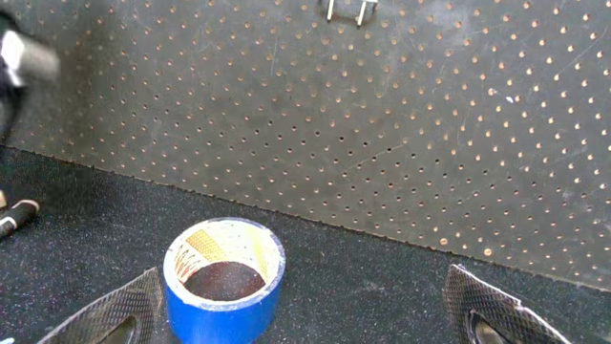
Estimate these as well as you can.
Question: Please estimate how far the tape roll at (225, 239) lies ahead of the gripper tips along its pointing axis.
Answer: ~5.4 inches

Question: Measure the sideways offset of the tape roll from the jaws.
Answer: 2.8 inches left

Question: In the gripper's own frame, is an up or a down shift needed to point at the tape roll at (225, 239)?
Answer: down

